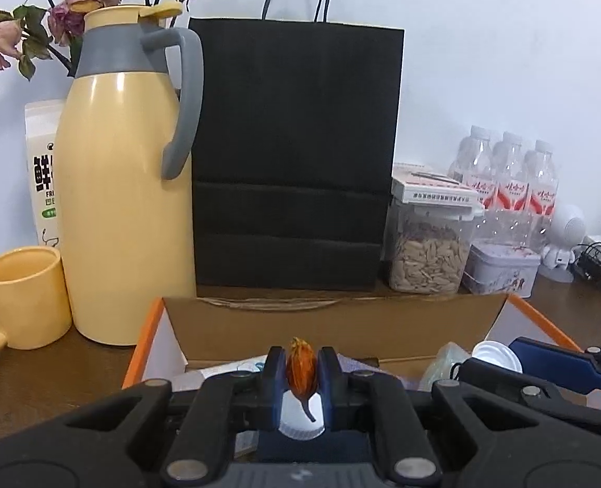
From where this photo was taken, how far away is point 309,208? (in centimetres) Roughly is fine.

about 46 cm

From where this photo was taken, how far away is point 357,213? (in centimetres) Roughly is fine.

about 46 cm

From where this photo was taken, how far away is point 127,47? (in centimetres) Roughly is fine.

about 28 cm

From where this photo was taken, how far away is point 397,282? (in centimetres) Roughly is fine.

about 49 cm

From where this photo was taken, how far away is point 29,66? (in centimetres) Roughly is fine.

about 33 cm

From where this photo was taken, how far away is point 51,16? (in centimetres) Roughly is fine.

about 29 cm

